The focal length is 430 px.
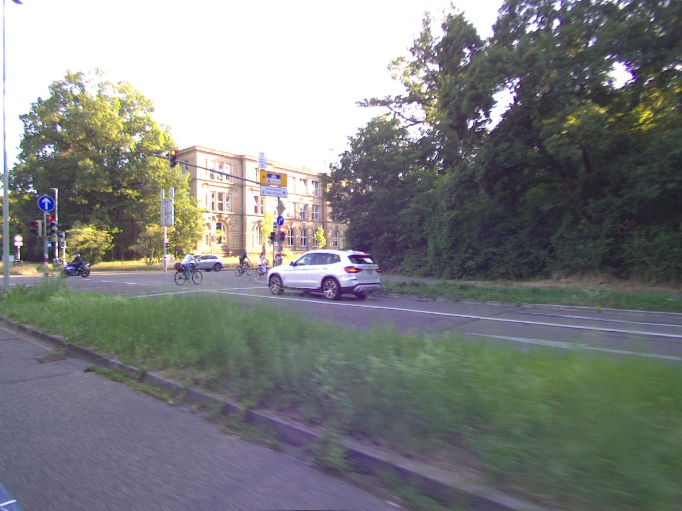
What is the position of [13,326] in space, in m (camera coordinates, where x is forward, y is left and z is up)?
(8.53, 6.94, -1.47)

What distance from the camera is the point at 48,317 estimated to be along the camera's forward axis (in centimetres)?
836

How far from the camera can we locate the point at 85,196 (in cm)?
5672

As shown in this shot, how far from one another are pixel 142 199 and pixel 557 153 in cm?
4464

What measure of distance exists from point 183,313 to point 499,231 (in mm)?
20701

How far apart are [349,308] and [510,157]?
9074 millimetres

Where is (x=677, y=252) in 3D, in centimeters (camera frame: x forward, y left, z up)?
(1479, -1100, 8)

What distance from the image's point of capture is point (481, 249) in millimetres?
22388

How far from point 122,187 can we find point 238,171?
17.1 meters

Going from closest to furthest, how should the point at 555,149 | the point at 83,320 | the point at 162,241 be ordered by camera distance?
the point at 83,320
the point at 555,149
the point at 162,241

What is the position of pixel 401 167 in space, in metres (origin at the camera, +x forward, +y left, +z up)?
(25.88, -3.58, 5.11)

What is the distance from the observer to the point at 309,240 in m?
77.1

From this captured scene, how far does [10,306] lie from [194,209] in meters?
49.7

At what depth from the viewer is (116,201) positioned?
176ft

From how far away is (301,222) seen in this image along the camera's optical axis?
75.6 meters

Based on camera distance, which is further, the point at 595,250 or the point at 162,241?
the point at 162,241

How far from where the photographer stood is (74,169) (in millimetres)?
50174

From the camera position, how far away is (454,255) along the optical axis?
22.2 metres

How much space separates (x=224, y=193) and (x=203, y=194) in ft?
12.7

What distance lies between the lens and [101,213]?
179 ft

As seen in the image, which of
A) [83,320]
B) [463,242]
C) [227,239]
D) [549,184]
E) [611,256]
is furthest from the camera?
[227,239]

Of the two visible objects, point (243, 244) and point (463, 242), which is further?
point (243, 244)

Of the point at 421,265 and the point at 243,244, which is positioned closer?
the point at 421,265
